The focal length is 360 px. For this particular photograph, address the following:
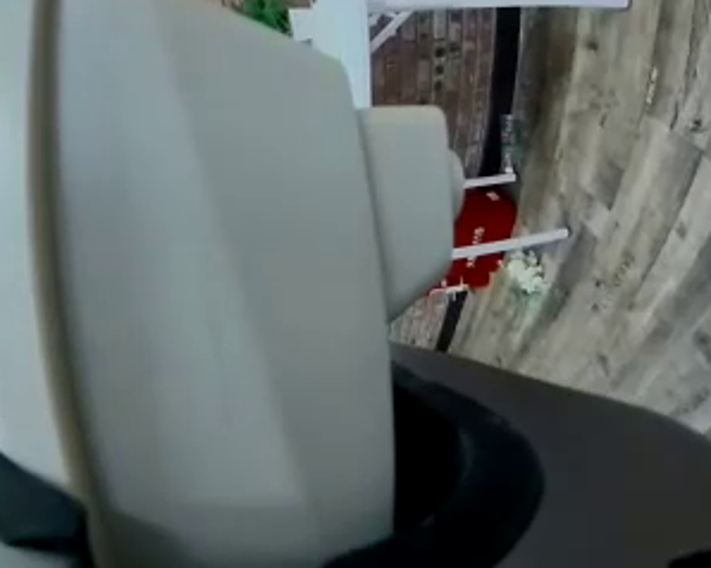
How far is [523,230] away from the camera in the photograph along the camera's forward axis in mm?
1479

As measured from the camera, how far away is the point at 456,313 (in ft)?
7.329

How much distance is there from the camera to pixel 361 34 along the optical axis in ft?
1.744

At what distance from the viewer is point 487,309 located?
6.243 ft

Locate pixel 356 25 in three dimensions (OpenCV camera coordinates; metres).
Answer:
(0.028, -0.440, 0.530)

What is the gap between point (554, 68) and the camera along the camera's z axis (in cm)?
103.0

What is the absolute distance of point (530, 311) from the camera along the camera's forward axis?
5.039 ft

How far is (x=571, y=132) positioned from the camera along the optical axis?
3.516 feet

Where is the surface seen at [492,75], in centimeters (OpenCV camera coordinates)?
(56.0, -72.9, 122.7)

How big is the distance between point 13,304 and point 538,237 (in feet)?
4.365

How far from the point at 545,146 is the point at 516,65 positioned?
0.321 meters

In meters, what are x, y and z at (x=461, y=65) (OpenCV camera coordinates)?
(0.431, -0.749, 1.181)

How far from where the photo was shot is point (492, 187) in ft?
5.115

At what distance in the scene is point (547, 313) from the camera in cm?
142.2
